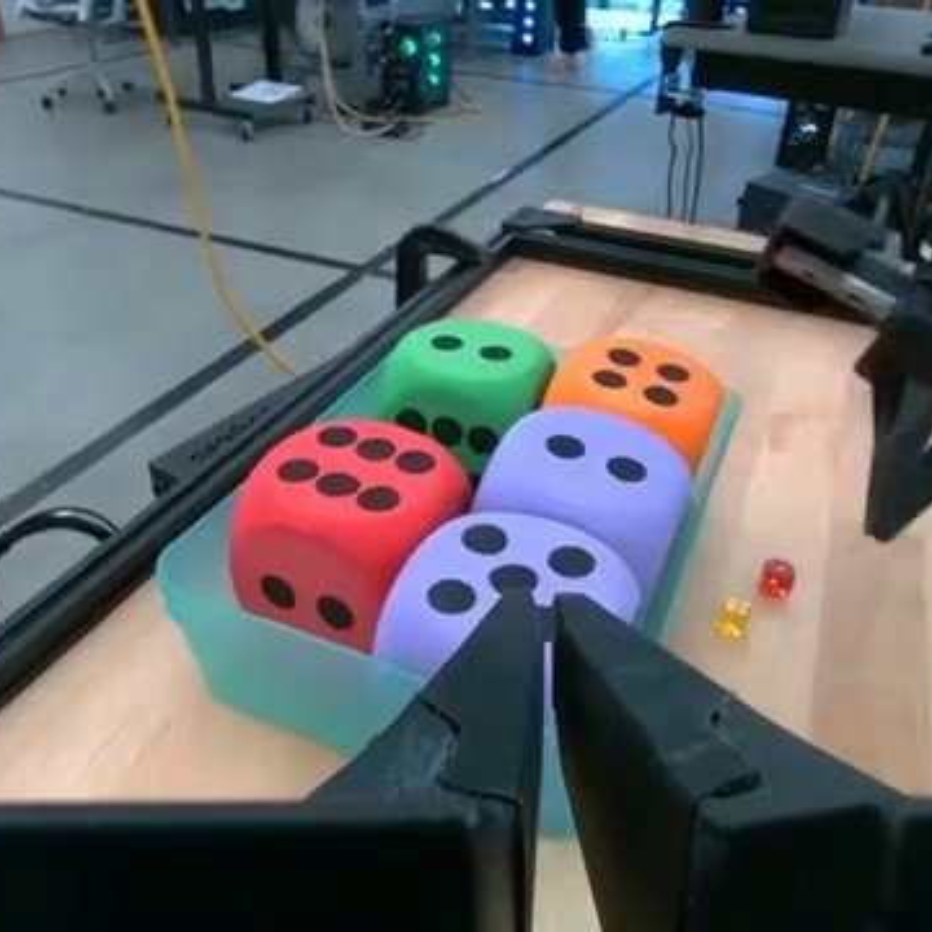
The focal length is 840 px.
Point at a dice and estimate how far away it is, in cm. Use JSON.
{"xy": [583, 469], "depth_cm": 33.6}
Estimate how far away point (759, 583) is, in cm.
41.1
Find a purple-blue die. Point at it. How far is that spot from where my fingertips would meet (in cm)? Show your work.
Where the fingertips would meet: at (545, 620), depth ≈ 11.0 cm
Purple-blue die: at (488, 555), depth ≈ 30.2 cm
Ahead = object depth - fingertip depth = 30.2 - 11.0 = 19.2 cm
Right of the fingertips ≈ -0.3 cm
Down from the fingertips ≈ 1.0 cm
Distance = √(ahead² + right² + down²) = √(19.2² + (-0.3)² + 1.0²) = 19.2 cm
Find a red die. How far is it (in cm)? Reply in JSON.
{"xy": [353, 488], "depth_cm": 32.3}
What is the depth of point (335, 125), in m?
4.345
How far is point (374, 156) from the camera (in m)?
3.895
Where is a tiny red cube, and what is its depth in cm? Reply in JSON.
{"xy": [775, 570], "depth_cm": 41.2}
